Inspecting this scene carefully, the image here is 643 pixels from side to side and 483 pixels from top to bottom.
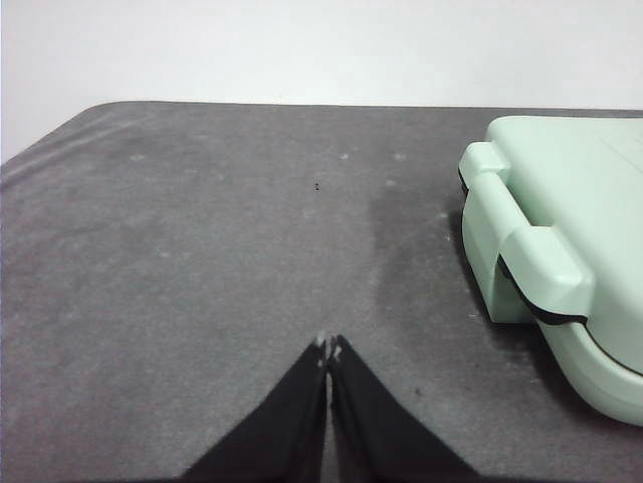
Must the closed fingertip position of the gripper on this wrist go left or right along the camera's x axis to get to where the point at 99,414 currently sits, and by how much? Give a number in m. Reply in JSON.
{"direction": "left", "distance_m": 0.120}

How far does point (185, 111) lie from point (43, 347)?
46.2 centimetres

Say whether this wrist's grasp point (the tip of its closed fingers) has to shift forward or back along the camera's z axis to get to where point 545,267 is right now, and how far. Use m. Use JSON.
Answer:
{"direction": "forward", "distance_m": 0.096}

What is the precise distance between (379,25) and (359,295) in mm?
464

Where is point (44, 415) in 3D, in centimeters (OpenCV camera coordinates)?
(-14.8, 9.0, 23.8)

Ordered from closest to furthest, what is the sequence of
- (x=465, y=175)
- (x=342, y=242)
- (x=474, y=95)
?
(x=465, y=175) → (x=342, y=242) → (x=474, y=95)

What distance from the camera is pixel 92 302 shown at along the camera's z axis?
0.311 metres

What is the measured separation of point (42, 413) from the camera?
0.238 meters

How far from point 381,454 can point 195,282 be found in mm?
279

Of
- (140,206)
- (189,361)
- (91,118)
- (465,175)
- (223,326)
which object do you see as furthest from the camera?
(91,118)

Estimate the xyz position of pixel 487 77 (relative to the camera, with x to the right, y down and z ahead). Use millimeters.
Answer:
(233, -241, 674)

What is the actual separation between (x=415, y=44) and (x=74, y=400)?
60.3cm

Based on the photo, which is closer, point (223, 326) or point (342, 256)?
point (223, 326)

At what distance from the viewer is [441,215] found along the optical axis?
40.7 cm

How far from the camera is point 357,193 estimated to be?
17.46 inches

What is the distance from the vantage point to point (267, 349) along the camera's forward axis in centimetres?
27.5

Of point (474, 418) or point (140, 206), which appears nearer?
point (474, 418)

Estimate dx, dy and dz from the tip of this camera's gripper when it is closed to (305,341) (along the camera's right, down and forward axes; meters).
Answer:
(-0.015, 0.032, 0.158)

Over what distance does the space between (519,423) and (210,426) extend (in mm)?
157

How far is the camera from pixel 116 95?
677 mm

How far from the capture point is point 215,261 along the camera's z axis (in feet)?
1.151

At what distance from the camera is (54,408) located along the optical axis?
0.792 ft

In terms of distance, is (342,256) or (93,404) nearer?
(93,404)

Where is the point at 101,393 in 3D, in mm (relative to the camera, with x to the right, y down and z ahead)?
(-123, 83, 249)

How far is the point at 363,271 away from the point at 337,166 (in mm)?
189

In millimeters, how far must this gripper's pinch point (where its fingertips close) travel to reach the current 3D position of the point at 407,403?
139

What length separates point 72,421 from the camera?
235mm
